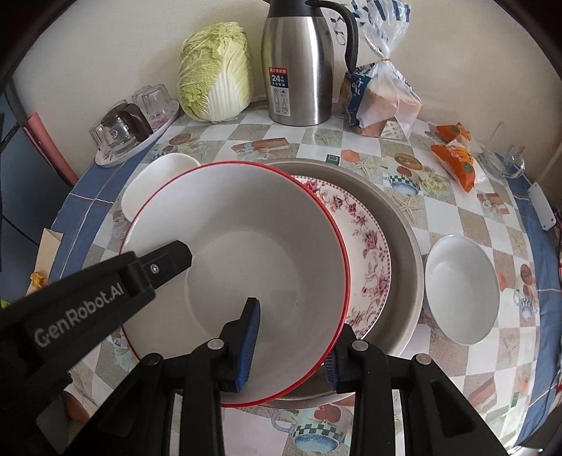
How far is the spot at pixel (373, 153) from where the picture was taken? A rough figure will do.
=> The spot at pixel (373, 153) appears at a camera distance of 302 millimetres.
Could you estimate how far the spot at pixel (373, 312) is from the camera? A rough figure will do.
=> The spot at pixel (373, 312) has a depth from the camera of 150 millimetres.
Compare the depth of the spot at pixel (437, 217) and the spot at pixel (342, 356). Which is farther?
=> Of the spot at pixel (437, 217) and the spot at pixel (342, 356), the one with the larger depth is the spot at pixel (437, 217).
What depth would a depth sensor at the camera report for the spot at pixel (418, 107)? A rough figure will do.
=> The estimated depth of the spot at pixel (418, 107) from the camera is 246 millimetres.
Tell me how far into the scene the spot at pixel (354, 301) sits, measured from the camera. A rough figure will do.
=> As far as I can tell, the spot at pixel (354, 301) is 174 millimetres from the camera.
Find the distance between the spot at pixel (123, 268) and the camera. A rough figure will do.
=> The spot at pixel (123, 268) has a depth from the camera of 55 millimetres.
